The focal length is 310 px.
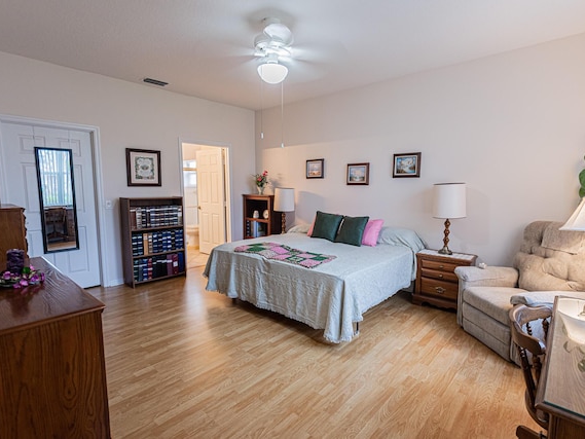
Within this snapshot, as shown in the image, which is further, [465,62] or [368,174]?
[368,174]

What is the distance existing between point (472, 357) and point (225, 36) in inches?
137

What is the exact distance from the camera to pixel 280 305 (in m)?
2.96

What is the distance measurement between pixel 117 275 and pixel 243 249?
213 centimetres

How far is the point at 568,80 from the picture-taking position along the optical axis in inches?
114

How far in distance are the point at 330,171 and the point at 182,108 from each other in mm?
2459

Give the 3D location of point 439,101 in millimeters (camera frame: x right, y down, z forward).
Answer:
(1734, -1397, 3652)

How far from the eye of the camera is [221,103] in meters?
5.15

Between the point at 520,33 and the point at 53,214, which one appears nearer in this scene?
the point at 520,33

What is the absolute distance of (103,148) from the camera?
398 cm

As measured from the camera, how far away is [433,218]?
383cm

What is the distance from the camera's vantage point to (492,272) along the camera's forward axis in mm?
2939

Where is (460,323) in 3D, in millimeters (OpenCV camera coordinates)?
(1627, 1009, 3007)

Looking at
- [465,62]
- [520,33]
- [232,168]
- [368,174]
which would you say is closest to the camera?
[520,33]

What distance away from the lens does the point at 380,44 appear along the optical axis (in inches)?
117

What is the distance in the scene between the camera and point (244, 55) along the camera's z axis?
3.21 meters

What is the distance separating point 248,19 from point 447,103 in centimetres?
244

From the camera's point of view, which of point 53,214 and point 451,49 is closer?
point 451,49

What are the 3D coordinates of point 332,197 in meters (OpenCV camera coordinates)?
(0.61, -0.33, 4.74)

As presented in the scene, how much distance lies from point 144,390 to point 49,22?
302cm

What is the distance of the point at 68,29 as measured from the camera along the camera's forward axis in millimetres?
2666

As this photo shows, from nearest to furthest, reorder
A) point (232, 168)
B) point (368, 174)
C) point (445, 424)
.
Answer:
1. point (445, 424)
2. point (368, 174)
3. point (232, 168)

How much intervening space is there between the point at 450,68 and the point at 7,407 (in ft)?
14.6
